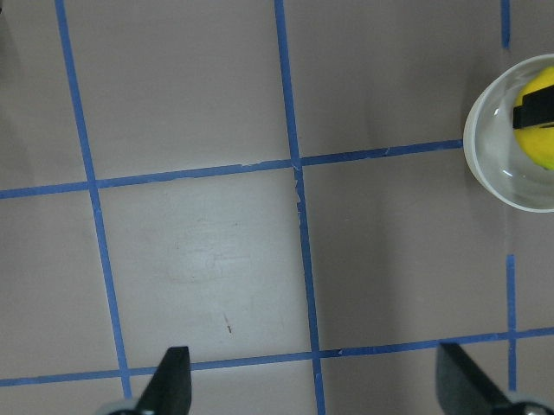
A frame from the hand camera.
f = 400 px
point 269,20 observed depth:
17.2 in
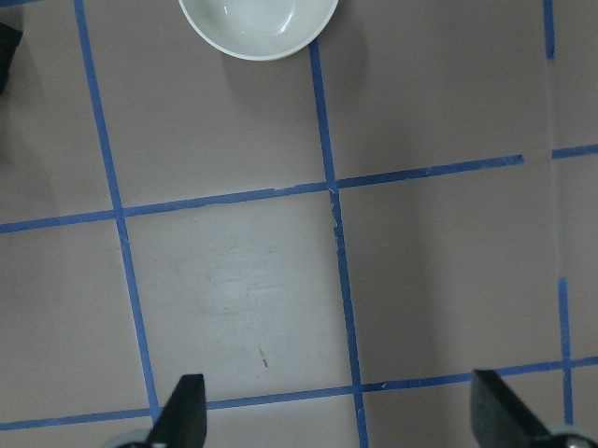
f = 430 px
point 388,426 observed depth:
20.0 in
